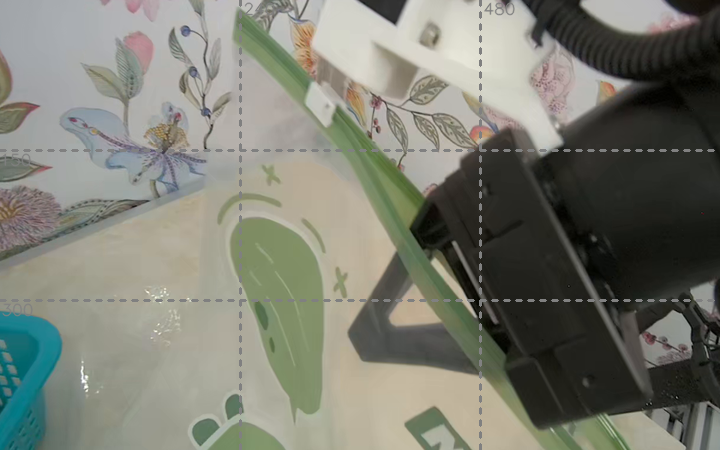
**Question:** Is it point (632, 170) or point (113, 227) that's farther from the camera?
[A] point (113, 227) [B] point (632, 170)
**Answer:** A

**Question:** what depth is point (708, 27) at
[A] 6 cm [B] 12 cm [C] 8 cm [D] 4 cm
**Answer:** C

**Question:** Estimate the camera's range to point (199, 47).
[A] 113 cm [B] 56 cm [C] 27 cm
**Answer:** B

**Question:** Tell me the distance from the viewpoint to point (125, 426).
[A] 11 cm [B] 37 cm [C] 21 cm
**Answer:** B

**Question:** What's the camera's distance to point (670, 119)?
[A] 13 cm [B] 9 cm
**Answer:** B

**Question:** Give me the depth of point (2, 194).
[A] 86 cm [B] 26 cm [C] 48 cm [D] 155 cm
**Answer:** C

